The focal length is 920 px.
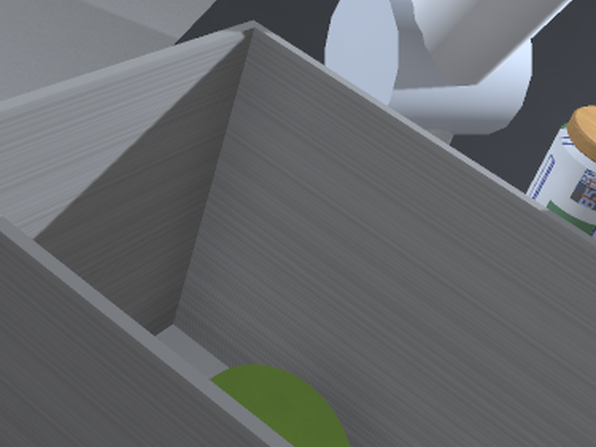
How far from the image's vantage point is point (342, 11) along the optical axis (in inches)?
24.43

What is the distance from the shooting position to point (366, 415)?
1.729ft

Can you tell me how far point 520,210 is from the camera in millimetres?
415

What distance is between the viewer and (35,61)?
243.2cm

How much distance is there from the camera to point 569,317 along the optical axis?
42.1 cm

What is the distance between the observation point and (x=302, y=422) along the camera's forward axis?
488 millimetres

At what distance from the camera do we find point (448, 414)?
19.26 inches

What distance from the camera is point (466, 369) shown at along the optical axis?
0.47m

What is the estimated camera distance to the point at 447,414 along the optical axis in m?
0.49
